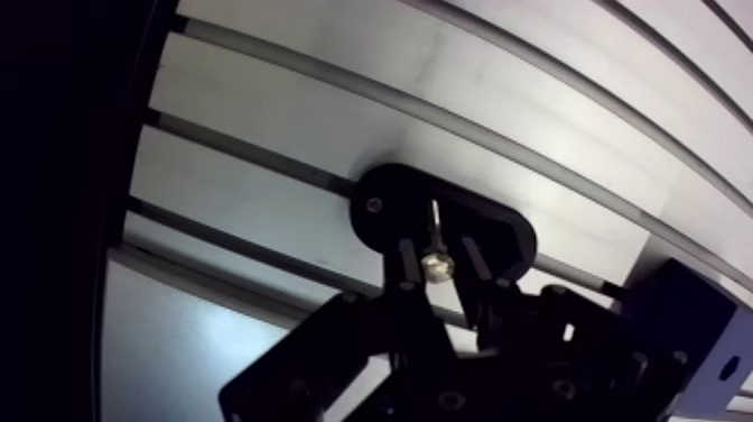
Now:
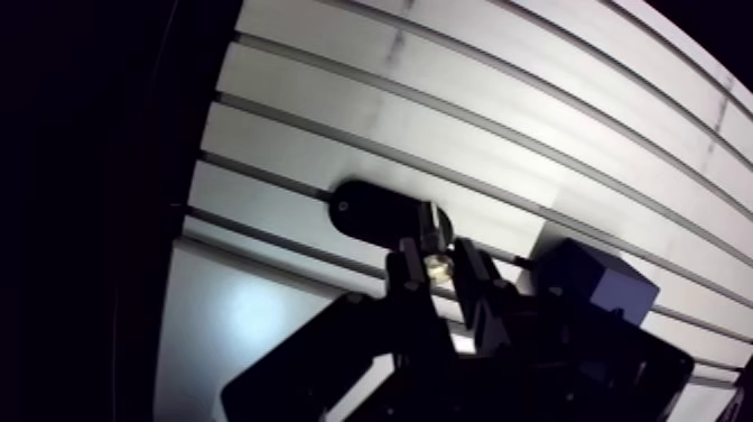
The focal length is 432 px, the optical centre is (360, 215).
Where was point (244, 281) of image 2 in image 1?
[214, 315]
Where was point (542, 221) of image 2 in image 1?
[646, 235]
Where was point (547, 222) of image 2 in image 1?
[651, 237]
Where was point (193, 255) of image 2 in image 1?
[137, 273]
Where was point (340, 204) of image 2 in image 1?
[368, 202]
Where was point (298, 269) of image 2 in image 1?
[297, 300]
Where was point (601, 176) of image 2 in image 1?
[709, 176]
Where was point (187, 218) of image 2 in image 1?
[130, 215]
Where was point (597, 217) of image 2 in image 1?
[704, 230]
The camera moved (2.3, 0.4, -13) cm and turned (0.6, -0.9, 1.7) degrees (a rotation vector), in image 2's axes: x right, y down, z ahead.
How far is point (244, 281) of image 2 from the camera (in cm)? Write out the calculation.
Match in image 1: (214, 315)
Lens distortion: too large to triangulate
Depth by eye ≈ 35.3 cm
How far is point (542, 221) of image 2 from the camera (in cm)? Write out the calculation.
Match in image 1: (646, 235)
Lens distortion: too large to triangulate
Depth by eye ≈ 35.6 cm
